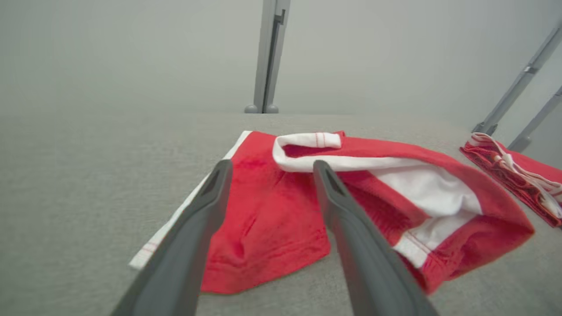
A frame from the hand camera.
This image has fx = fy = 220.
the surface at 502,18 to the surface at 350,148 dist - 38 in
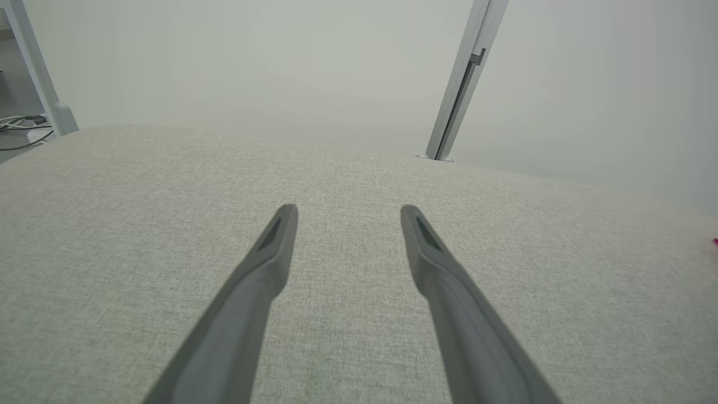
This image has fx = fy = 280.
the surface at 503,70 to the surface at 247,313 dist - 28 in
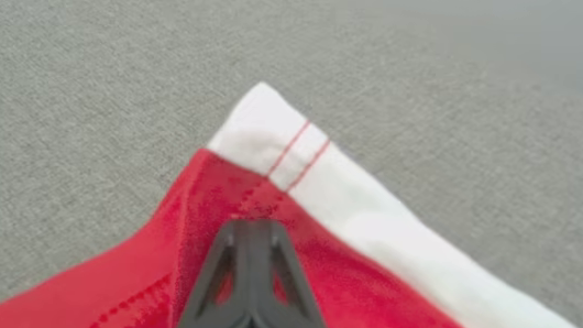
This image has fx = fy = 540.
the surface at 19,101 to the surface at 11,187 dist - 2 in
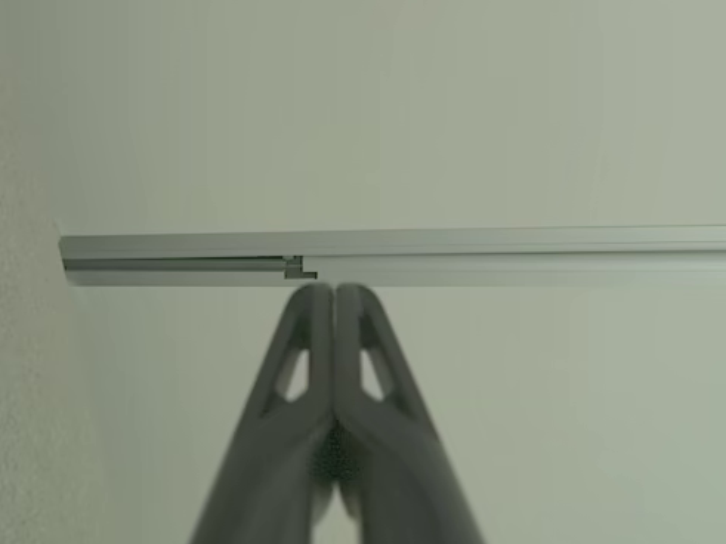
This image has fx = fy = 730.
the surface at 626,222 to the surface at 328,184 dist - 12 in
